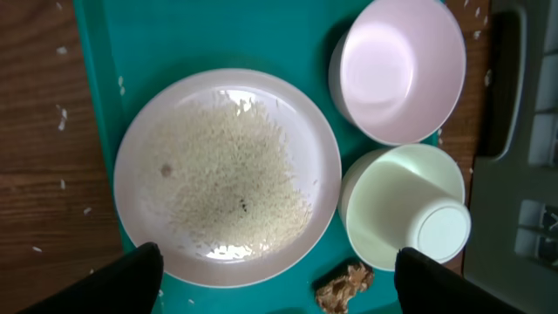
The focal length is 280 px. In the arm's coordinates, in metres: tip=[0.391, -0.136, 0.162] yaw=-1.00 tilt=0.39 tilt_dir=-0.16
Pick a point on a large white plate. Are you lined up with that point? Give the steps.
Large white plate: pixel (227, 174)
Spot straight below the gripper: (229, 166)
Error right in the picture ≈ -0.003 m
Error up in the picture ≈ -0.008 m
Picture right, in the arm's axes = (cos(yaw), sin(yaw)) = (cos(-1.00), sin(-1.00)) = (0.540, -0.841)
Picture up, in the arm's axes = (-sin(yaw), cos(yaw)) = (0.841, 0.540)
Move = error right · picture right + error up · picture up = -0.003 · (0.540, -0.841) + (-0.008) · (0.841, 0.540) = (-0.008, -0.002) m
New position = tip + move = (0.391, -0.136) + (-0.008, -0.002) = (0.383, -0.138) m
Length of the move = √((-0.008)² + (-0.002)²) = 0.008 m
Lined up (within 0.02 m)? 0.008 < 0.02, so yes
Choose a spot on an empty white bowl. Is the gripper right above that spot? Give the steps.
Empty white bowl: pixel (401, 70)
Spot straight below the gripper: (229, 166)
Error right in the picture ≈ 0.162 m
Error up in the picture ≈ 0.087 m
Picture right, in the arm's axes = (cos(yaw), sin(yaw)) = (cos(-1.00), sin(-1.00)) = (0.540, -0.841)
Picture up, in the arm's axes = (-sin(yaw), cos(yaw)) = (0.841, 0.540)
Move = error right · picture right + error up · picture up = 0.162 · (0.540, -0.841) + 0.087 · (0.841, 0.540) = (0.161, -0.089) m
New position = tip + move = (0.391, -0.136) + (0.161, -0.089) = (0.552, -0.225) m
Length of the move = √(0.161² + (-0.089)²) = 0.184 m
Lined up (within 0.02 m)? 0.184 ≥ 0.02, so no
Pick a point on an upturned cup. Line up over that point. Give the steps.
Upturned cup: pixel (440, 231)
Spot straight below the gripper: (229, 166)
Error right in the picture ≈ 0.149 m
Error up in the picture ≈ -0.040 m
Picture right, in the arm's axes = (cos(yaw), sin(yaw)) = (cos(-1.00), sin(-1.00)) = (0.540, -0.841)
Picture up, in the arm's axes = (-sin(yaw), cos(yaw)) = (0.841, 0.540)
Move = error right · picture right + error up · picture up = 0.149 · (0.540, -0.841) + (-0.040) · (0.841, 0.540) = (0.047, -0.147) m
New position = tip + move = (0.391, -0.136) + (0.047, -0.147) = (0.438, -0.283) m
Length of the move = √(0.047² + (-0.147)²) = 0.154 m
Already lined up (within 0.02 m)? 0.154 ≥ 0.02, so no
